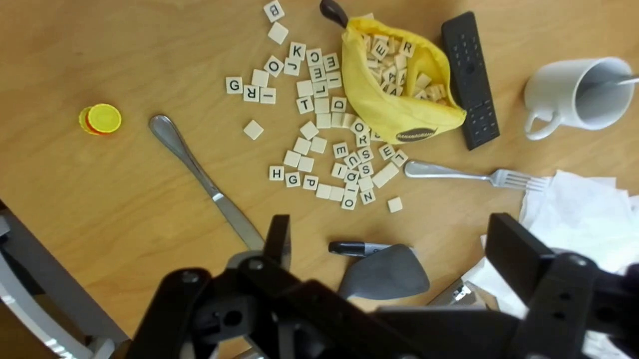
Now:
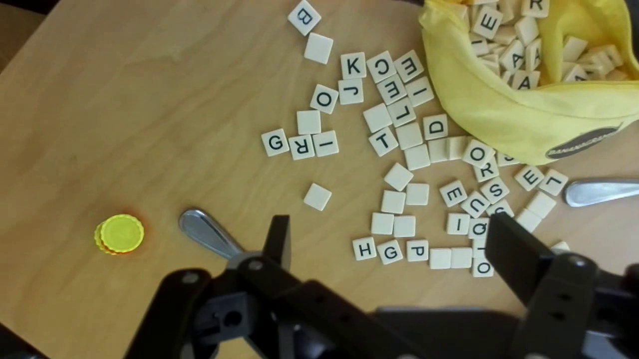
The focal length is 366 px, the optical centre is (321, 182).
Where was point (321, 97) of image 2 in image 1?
[272, 65]
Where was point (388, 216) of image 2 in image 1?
[297, 154]
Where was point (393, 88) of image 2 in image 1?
[318, 72]
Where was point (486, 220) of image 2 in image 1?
[356, 172]
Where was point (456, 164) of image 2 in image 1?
[345, 131]
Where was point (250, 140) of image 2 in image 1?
[217, 78]
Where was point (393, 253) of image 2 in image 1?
[294, 180]
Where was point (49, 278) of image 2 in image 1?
[28, 140]
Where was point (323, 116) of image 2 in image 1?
[270, 77]
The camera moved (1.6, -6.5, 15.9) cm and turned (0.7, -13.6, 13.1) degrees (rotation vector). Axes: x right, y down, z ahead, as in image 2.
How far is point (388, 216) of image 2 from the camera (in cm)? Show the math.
Same point in image 1: (297, 154)
Lens distortion: small
Without the rotation = (297, 154) rotated by (-0.7, 13.6, -13.1) degrees = (378, 154)
Parallax in y = 154 - 216 = -62 px
Pixels from centre = 154 - 182 = -28 px
Depth = (focal length * move down - pixels from centre * move ahead) / parallax = (366 * (-6.5) - (-28) * 15.9) / (-62) = (-2379 - (-445.2)) / (-62) = -1933.8 / (-62) = 31.2 cm
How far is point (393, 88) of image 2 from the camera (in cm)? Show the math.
Same point in image 1: (318, 72)
Lens distortion: small
Without the rotation = (318, 72) rotated by (-0.7, 13.6, -13.1) degrees = (380, 68)
Parallax in y = 68 - 88 = -20 px
Pixels from centre = 68 - 182 = -114 px
Depth = (focal length * move down - pixels from centre * move ahead) / parallax = (366 * (-6.5) - (-114) * 15.9) / (-20) = (-2379 - (-1812.6)) / (-20) = -566.4 / (-20) = 28.3 cm
